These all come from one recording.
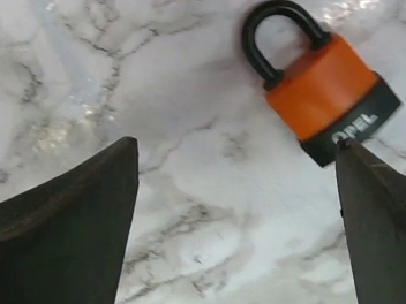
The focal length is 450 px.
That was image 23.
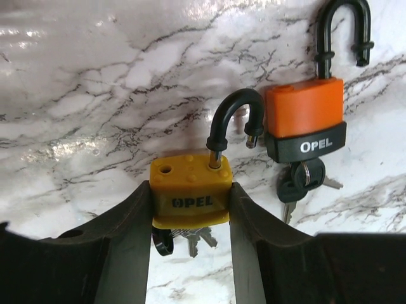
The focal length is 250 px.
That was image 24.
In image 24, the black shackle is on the right.
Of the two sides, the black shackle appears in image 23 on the right.
